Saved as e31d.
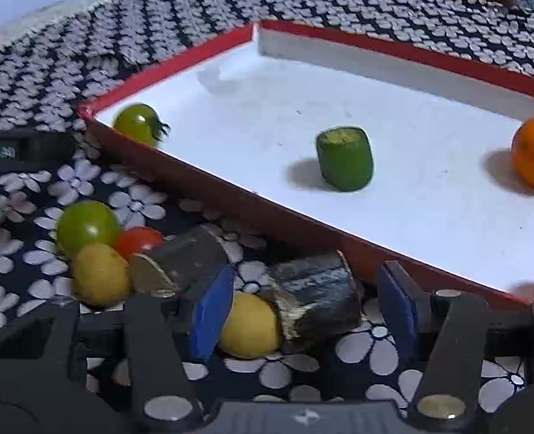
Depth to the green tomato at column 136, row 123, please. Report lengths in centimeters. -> 28.2 centimeters
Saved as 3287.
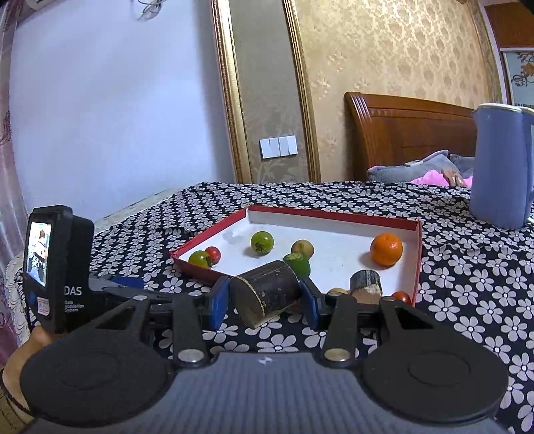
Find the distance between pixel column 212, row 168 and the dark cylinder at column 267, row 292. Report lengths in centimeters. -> 110.8 centimeters
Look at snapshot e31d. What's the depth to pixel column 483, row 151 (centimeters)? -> 26.4 centimeters
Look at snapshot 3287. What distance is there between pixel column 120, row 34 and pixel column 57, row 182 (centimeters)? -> 78.6 centimeters
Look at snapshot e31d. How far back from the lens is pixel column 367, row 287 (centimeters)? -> 20.2 centimeters
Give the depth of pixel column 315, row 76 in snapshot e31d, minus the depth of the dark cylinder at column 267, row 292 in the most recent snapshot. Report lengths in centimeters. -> 23.8 centimeters
